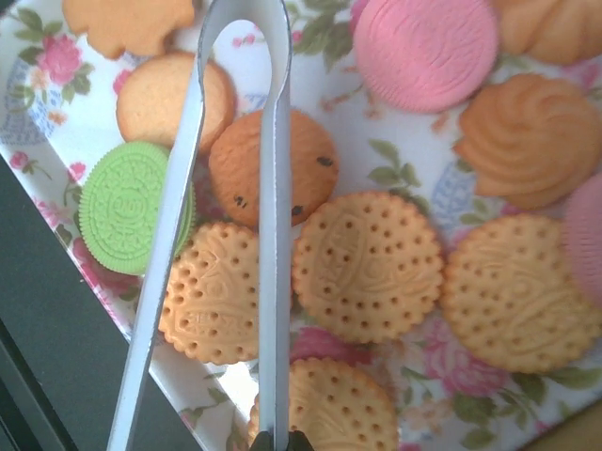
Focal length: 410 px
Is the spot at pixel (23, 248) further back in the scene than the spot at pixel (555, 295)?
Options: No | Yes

Yes

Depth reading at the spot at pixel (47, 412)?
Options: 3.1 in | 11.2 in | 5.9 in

5.9 in

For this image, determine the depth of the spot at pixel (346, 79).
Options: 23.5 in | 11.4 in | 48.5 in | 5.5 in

5.5 in

